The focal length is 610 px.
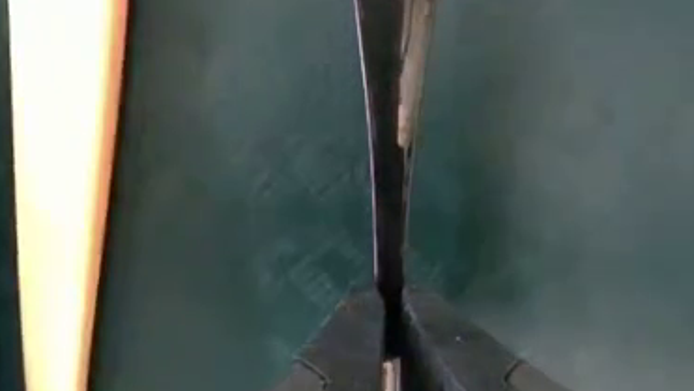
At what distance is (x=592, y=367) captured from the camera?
0.380 ft

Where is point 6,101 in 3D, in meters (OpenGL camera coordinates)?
(-0.067, 0.018, -0.118)

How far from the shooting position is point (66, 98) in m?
0.107

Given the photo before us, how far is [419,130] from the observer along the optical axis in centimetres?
11.1

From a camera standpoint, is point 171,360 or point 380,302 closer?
point 380,302

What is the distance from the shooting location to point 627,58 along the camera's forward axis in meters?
0.106

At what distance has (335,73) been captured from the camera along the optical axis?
0.111 meters

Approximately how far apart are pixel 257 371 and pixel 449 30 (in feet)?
0.248

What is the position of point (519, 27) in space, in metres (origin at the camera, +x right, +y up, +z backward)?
(0.030, 0.029, -0.107)

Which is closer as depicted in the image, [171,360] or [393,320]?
[393,320]

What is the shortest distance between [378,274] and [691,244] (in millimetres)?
58

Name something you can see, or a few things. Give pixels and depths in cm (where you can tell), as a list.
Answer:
- orange fork handle (62,146): 10.8 cm
- thin silver spoon (391,90)

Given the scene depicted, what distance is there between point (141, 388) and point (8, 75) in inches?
2.68

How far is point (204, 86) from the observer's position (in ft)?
0.373

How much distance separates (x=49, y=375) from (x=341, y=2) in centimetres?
9.0

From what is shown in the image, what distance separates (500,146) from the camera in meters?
0.111

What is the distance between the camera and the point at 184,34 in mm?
112
